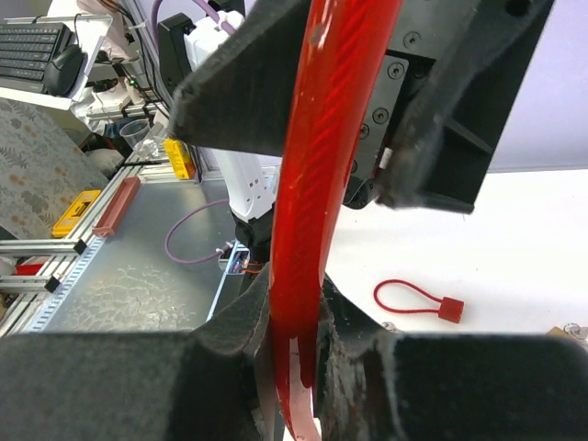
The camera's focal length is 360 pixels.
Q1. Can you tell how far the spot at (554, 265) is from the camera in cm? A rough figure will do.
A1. 59 centimeters

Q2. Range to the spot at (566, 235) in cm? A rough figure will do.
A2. 62 centimeters

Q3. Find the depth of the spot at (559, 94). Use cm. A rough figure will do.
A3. 69 centimeters

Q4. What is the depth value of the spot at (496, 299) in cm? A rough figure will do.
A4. 56 centimeters

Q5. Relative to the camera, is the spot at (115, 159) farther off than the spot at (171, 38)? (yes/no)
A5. Yes

